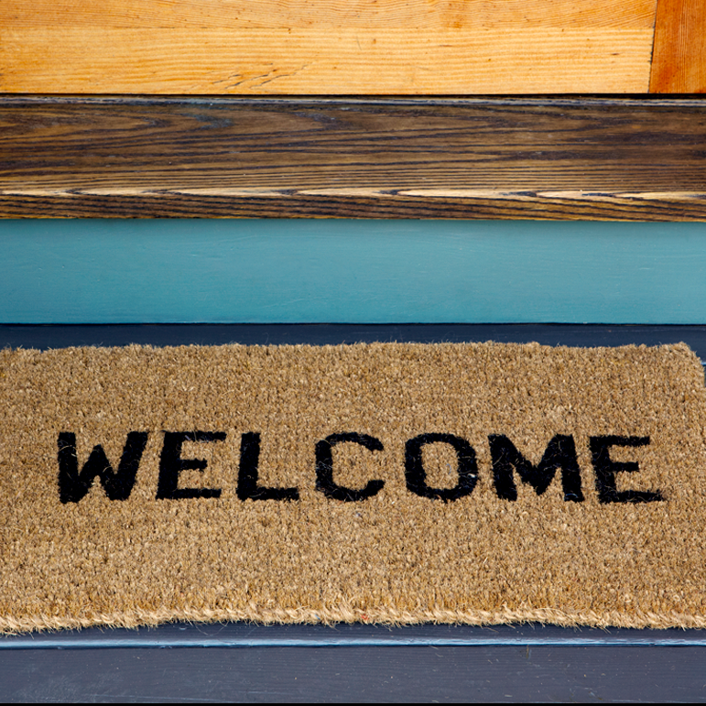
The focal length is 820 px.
**Is the width of the letter m located at <536, 472> above 3.8 cm?**
yes

**distance from camera to the letter m located at <536, 472>, in centimeters?**
78.8 cm

